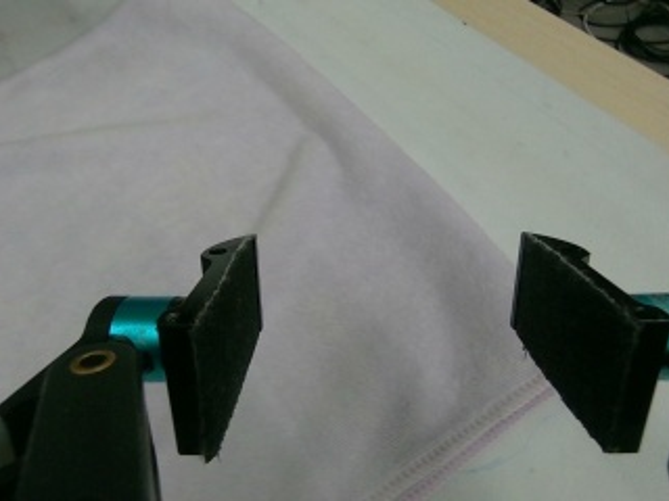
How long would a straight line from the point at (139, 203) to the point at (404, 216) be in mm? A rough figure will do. 139
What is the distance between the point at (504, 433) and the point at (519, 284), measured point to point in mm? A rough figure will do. 88
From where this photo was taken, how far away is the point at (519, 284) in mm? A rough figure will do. 113
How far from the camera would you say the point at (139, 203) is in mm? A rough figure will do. 241
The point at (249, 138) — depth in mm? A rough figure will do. 258
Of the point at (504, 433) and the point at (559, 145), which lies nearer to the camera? point at (504, 433)
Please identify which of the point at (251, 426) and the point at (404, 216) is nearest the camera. point at (251, 426)
